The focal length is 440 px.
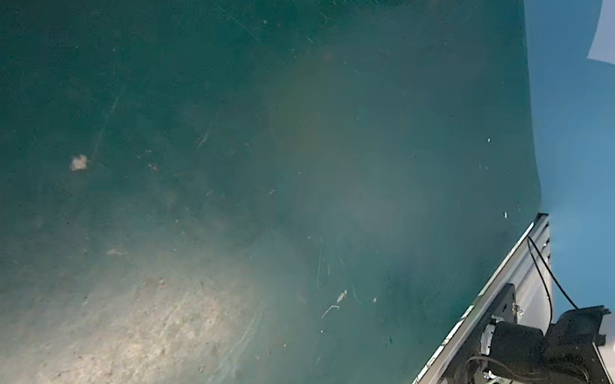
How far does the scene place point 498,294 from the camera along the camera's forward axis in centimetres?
53.8

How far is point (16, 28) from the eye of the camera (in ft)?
0.600

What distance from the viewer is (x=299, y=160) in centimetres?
28.5

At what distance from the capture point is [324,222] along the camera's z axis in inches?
12.01

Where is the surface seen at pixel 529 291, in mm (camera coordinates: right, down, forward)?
(348, 147, 634)

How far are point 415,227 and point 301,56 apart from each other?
18.7cm

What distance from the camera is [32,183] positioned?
0.189 metres

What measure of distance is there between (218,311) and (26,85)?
130 mm

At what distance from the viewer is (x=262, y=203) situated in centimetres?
26.6

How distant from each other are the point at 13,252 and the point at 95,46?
0.081 metres

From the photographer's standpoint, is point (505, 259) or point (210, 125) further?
point (505, 259)

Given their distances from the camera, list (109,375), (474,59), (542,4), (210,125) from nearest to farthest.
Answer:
(109,375), (210,125), (474,59), (542,4)

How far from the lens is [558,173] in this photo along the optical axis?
653 mm

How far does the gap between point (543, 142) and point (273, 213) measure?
563 mm

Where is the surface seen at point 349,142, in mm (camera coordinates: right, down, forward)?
(33, -33, 318)

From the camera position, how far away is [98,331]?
20.9 centimetres

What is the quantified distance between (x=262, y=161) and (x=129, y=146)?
74 millimetres

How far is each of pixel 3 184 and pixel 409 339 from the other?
31.8 centimetres

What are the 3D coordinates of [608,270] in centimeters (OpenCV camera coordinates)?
(50.2, 12.4, 64.9)

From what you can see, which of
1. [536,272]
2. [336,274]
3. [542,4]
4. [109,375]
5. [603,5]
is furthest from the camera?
[536,272]

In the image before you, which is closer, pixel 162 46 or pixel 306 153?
pixel 162 46

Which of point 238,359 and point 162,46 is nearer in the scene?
point 162,46

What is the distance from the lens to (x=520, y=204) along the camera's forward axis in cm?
60.3
